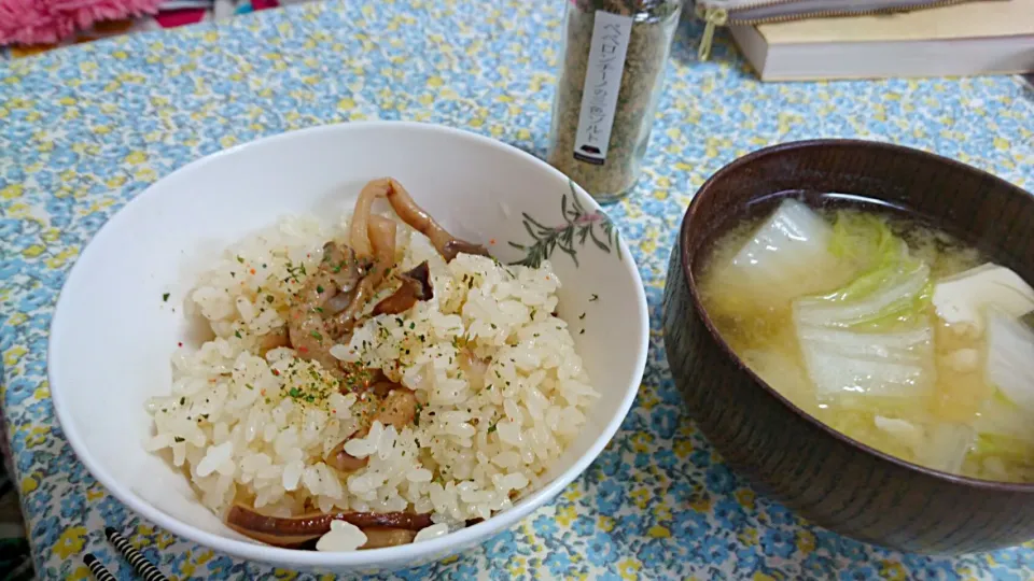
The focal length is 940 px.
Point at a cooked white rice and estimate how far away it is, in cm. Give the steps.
Location: (415, 348)
Edges: (150, 402), (586, 383)
Size in pixels = √((586 − 150)² + (402 − 383)²) = 436 px
True size ≈ 10.8 cm
Distance = focal length × true size / size in pixels = 940 × 10.8 / 436 = 23.3 cm
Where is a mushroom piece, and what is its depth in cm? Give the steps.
Location: (315, 523)
Edges: (228, 525), (433, 523)
Size in pixels = √((433 − 228)² + (525 − 523)²) = 205 px
True size ≈ 4.6 cm
Distance = focal length × true size / size in pixels = 940 × 4.6 / 205 = 21.1 cm
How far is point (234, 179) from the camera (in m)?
0.268
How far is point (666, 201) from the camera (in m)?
0.335
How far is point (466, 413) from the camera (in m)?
0.230
